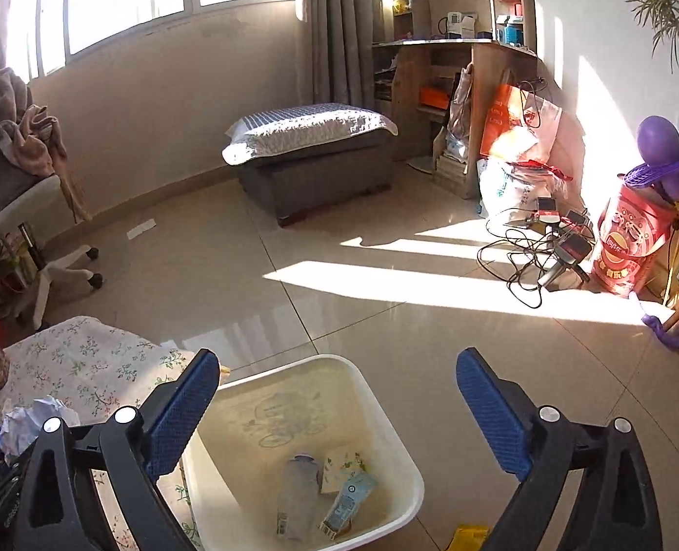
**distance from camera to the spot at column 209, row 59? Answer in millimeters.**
Estimated at 1213 millimeters.

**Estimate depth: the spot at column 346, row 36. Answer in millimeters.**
Depth: 1225 millimeters.

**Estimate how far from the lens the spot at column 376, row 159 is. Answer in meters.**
The spot at column 376, row 159 sits about 1.175 meters away.

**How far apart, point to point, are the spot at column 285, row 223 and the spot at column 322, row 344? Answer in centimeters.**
Approximately 61.3 centimeters.

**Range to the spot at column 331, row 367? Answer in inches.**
Roughly 13.8 inches from the viewpoint.

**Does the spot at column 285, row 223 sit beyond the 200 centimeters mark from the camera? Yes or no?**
no

